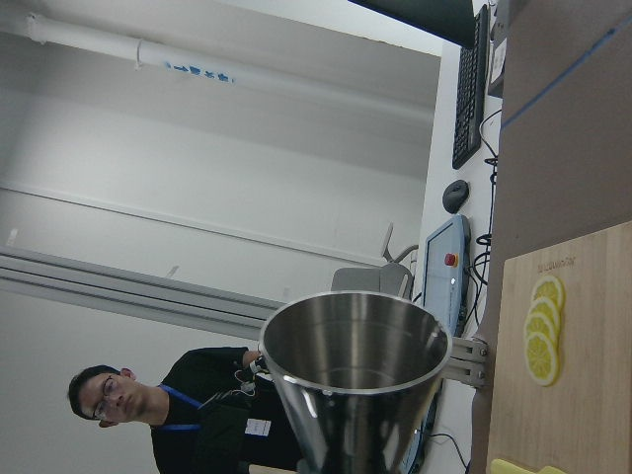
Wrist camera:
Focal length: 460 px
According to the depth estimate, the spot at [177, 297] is 25.3 in from the camera.
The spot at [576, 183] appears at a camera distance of 22.0 in.
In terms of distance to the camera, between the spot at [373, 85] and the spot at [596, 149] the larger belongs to the spot at [373, 85].
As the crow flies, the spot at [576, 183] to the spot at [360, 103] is 81.6 in.
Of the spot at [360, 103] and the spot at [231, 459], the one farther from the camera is the spot at [360, 103].
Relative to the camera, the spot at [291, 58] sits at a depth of 96.3 in.
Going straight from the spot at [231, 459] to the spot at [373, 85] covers 78.8 in.
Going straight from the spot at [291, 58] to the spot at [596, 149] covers 84.6 in.
